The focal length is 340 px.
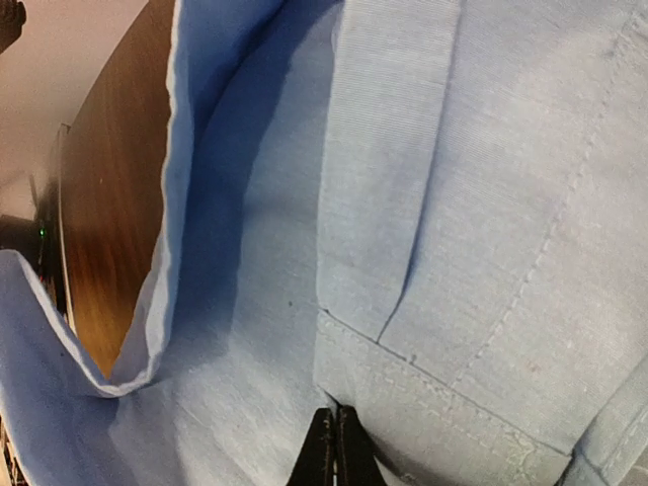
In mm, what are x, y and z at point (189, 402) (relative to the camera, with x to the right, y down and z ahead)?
(-65, 75, 138)

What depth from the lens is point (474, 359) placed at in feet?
0.25

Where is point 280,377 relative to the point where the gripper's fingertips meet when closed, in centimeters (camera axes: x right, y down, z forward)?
(-1.9, -0.6, 2.3)

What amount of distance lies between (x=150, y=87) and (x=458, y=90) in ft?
0.75

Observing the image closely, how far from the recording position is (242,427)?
0.12 meters

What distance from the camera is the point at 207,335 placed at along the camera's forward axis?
0.443 feet

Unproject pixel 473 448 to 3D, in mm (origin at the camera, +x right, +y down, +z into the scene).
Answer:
(37, 54, 72)

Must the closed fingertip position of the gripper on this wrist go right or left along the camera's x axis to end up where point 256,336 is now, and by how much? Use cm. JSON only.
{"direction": "left", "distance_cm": 2.9}

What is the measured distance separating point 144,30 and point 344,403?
37.0 centimetres

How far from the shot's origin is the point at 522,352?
71 mm

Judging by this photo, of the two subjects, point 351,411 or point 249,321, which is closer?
point 351,411

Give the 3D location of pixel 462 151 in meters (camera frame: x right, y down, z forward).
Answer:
(0.037, -0.025, 0.089)

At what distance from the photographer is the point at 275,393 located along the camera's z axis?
115 millimetres

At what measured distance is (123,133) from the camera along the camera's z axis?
0.23m

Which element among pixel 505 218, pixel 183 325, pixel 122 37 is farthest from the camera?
pixel 122 37

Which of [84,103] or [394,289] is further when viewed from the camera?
[84,103]

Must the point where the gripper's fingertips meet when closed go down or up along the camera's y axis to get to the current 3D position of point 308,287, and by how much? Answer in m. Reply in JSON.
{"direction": "up", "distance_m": 0.039}

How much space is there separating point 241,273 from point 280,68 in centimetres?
8.6

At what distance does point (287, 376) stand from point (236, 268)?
1.80 inches

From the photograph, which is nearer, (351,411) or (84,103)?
(351,411)

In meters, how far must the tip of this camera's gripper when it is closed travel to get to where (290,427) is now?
0.03

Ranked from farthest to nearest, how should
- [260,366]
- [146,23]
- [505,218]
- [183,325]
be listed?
[146,23]
[183,325]
[260,366]
[505,218]

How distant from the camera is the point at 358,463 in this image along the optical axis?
63mm

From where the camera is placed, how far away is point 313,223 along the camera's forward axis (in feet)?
0.38

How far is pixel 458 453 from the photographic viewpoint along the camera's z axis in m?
0.07

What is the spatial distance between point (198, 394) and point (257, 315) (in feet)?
0.17
